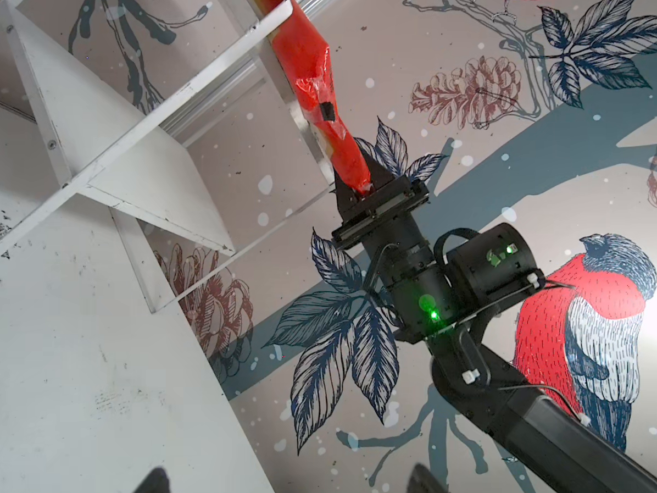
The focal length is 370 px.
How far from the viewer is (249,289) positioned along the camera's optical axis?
692 mm

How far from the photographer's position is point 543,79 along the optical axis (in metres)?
0.641

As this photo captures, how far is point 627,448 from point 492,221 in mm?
367

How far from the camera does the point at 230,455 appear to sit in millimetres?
523

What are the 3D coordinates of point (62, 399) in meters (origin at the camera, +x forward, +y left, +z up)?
(0.326, 0.260, -0.140)

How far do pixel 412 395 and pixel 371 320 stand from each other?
5.26 inches

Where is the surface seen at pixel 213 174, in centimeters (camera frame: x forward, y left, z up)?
(72.1, 23.0, 13.2)

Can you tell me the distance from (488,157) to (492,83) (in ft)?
0.374

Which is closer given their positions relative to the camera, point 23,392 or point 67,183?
point 67,183

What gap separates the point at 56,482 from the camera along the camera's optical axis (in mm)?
281

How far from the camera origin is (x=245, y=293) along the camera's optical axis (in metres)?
0.693

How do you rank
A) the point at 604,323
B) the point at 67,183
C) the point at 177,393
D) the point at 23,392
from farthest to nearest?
the point at 604,323
the point at 177,393
the point at 23,392
the point at 67,183

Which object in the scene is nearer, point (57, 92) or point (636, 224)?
point (57, 92)

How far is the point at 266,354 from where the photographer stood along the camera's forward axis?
0.677m

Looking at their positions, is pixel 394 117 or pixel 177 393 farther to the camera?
pixel 394 117

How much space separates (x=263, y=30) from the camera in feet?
0.836

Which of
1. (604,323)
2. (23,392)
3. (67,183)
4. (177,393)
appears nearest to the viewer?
(67,183)

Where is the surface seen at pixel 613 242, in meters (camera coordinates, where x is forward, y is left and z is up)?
(0.607, -0.419, 0.002)

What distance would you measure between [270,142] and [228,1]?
1.474 feet

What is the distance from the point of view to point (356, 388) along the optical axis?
25.47 inches

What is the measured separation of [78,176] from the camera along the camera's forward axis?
260 mm

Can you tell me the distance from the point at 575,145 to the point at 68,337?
74.5cm

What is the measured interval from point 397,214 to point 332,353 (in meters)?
0.362
